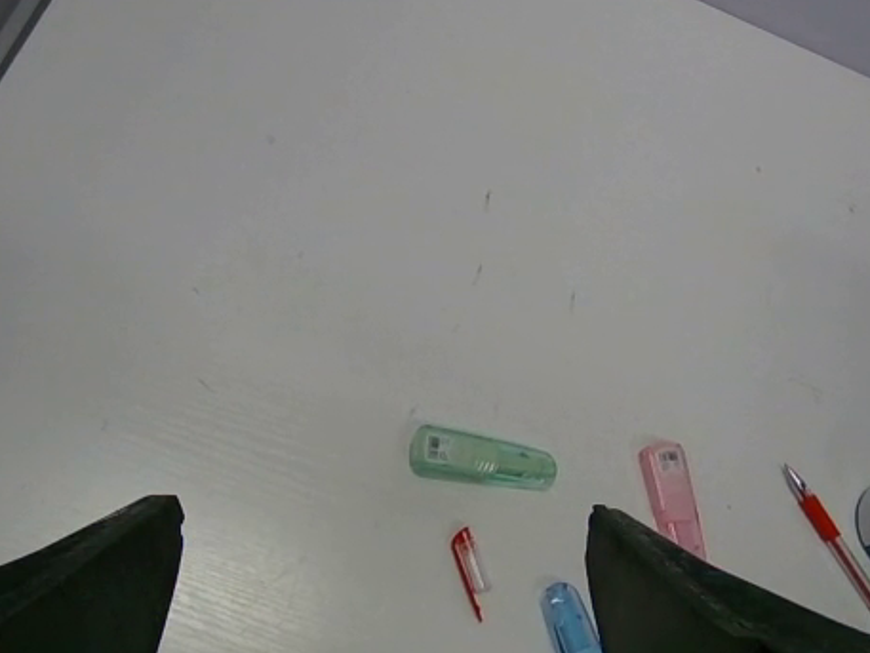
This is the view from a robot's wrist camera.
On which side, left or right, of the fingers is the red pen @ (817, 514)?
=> Right, as far as I can tell.
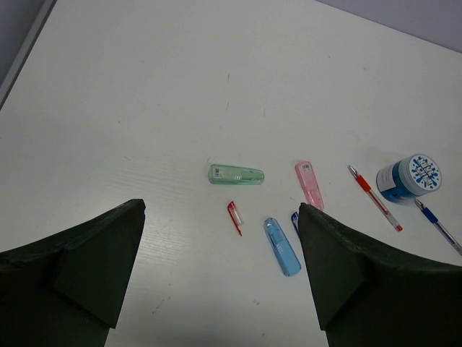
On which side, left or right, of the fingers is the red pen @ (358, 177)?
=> Right, as far as I can tell.
